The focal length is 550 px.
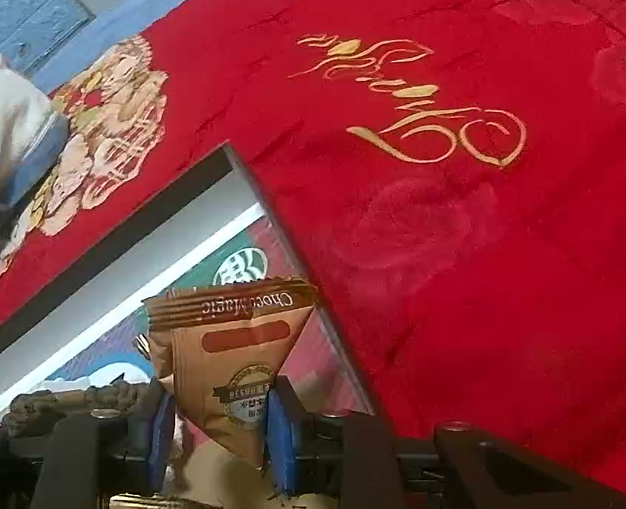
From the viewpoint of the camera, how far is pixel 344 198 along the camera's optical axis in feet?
0.814

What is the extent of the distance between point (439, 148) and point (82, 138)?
1.225 feet

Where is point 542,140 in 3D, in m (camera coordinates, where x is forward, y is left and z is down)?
(0.216, -0.098, -0.047)

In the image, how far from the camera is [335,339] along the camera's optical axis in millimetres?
177

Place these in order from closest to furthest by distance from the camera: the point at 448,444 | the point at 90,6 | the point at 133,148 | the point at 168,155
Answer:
the point at 448,444
the point at 168,155
the point at 133,148
the point at 90,6

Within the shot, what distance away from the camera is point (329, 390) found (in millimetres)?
192

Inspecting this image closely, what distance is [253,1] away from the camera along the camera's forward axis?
462 mm

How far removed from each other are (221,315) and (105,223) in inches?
10.02

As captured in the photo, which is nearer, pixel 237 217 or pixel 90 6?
pixel 237 217

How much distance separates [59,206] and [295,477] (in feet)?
1.268

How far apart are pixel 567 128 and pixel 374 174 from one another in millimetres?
89

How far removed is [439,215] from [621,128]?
0.087m

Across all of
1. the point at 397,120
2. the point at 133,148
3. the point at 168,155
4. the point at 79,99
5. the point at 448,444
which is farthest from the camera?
the point at 79,99

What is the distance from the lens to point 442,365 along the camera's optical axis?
171mm

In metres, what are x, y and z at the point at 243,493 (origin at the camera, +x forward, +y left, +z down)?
(0.176, 0.022, 0.082)

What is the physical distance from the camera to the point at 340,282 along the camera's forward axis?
216 mm

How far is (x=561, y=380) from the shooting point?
14.5 cm

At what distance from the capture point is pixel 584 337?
0.147 metres

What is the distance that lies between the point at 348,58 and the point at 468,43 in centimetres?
7.6

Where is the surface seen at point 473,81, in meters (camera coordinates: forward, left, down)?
(0.258, -0.082, -0.084)

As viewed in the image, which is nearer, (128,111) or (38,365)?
(38,365)

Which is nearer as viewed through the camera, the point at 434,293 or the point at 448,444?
the point at 448,444

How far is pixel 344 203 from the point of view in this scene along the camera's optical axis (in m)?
0.245
